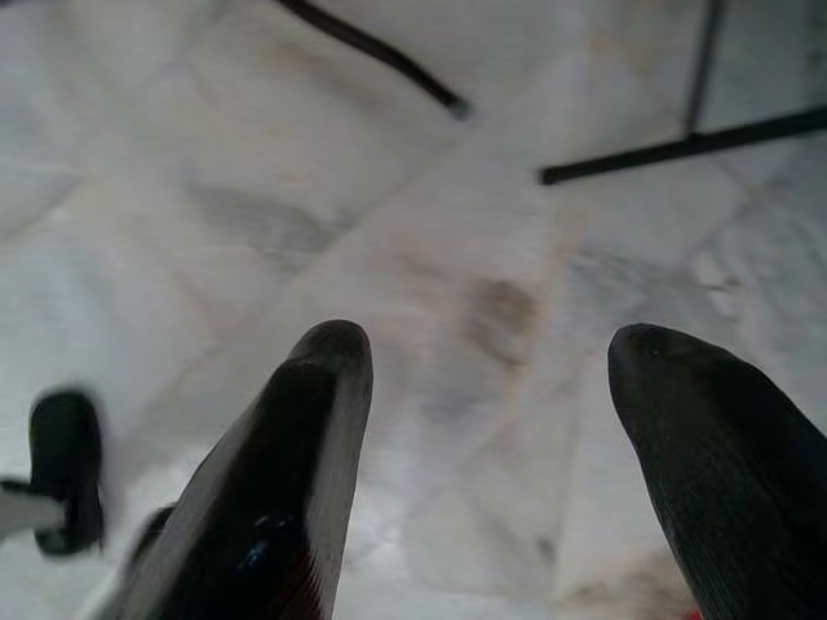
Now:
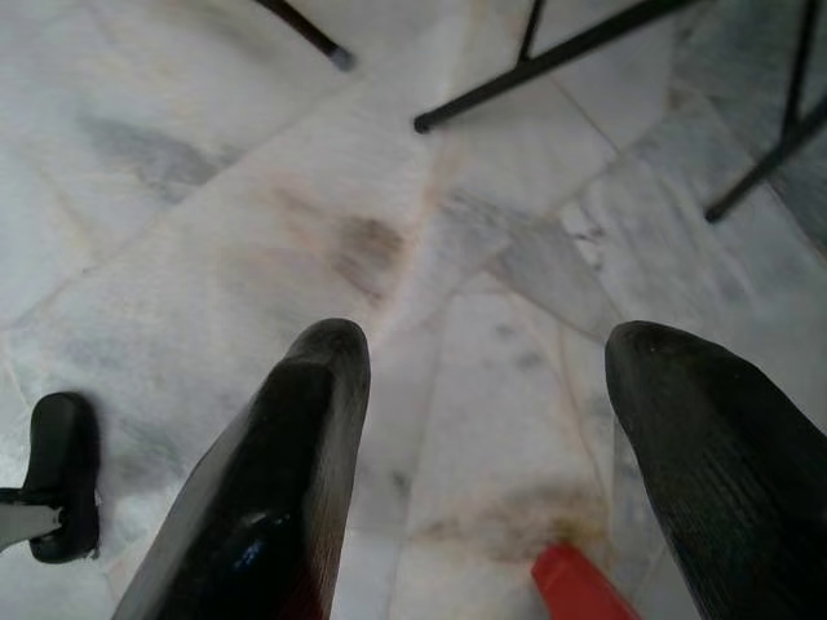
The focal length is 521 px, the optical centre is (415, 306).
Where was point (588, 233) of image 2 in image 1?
[722, 283]
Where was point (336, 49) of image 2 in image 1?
[455, 100]
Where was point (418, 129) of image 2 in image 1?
[542, 183]
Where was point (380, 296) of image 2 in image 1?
[515, 361]
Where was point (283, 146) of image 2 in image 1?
[403, 206]
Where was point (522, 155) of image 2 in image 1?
[651, 203]
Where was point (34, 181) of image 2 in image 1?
[148, 258]
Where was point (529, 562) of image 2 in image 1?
out of view
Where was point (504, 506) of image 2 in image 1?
[649, 569]
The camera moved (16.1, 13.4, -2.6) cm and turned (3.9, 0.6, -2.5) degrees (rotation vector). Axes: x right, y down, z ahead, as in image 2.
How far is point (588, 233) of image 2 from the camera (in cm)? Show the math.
Match in image 1: (722, 283)
Lens distortion: small
With the camera's turn undone = (722, 283) rotated by (-3.9, -0.6, 2.5) degrees = (715, 332)
Disparity in x = 715 − 588 = 127 px
Pixels from centre = 715 − 415 = 300 px
Depth = (focal length × move right − pixels from centre × move ahead) ÷ disparity = (521 × 16.1 − 300 × (-2.6)) ÷ 127 = (8388.1 − (-780)) ÷ 127 = 9168.1 ÷ 127 = 72.2 cm
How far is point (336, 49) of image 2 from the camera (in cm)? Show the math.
Match in image 1: (455, 100)
Lens distortion: small
With the camera's turn undone = (455, 100) rotated by (-3.9, -0.6, 2.5) degrees = (457, 142)
Disparity in x = 457 − 336 = 121 px
Pixels from centre = 457 − 415 = 42 px
Depth = (focal length × move right − pixels from centre × move ahead) ÷ disparity = (521 × 16.1 − 42 × (-2.6)) ÷ 121 = (8388.1 − (-109.2)) ÷ 121 = 8497.3 ÷ 121 = 70.2 cm
